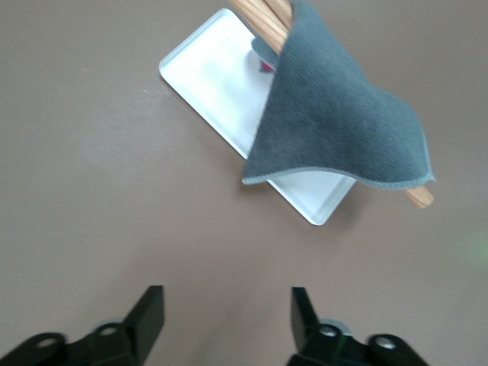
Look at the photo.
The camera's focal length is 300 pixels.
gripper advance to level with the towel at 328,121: 1.9 inches
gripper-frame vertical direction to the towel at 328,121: up
